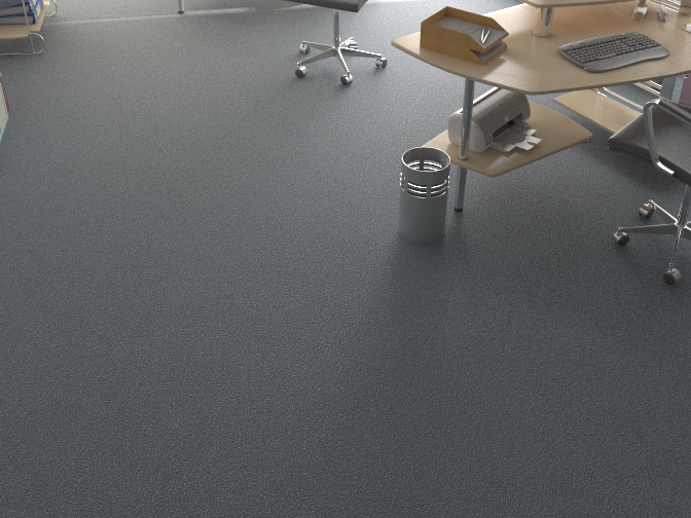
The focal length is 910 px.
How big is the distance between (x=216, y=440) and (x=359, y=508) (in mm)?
548

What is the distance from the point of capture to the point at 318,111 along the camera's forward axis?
4945 millimetres

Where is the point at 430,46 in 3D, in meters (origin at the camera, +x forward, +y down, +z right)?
(3.84, -0.90, 0.36)

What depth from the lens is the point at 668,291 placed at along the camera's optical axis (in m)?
3.71

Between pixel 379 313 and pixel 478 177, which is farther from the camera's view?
pixel 478 177

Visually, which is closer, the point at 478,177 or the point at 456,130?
the point at 456,130

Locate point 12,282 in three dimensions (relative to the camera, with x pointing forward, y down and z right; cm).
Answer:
(375, 9, -132)

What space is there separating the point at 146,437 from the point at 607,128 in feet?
9.07

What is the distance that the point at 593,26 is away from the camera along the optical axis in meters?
4.10

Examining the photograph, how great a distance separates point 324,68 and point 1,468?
3.13 metres

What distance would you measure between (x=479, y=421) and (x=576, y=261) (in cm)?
106

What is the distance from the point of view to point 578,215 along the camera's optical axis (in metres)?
4.16

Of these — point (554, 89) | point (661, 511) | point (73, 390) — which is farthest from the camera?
point (554, 89)

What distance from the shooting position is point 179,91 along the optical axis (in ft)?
16.8

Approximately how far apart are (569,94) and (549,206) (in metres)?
0.94

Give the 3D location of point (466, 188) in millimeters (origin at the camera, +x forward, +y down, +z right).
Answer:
(4335, -338, 580)

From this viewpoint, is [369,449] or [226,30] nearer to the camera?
[369,449]

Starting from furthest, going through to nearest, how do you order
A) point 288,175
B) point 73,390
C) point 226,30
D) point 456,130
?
point 226,30 → point 288,175 → point 456,130 → point 73,390

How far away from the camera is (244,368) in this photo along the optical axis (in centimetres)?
335

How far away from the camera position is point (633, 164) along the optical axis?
14.9ft

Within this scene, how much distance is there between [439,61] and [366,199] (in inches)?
31.1

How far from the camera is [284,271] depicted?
12.5 feet

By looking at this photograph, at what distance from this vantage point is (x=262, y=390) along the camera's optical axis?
10.7ft
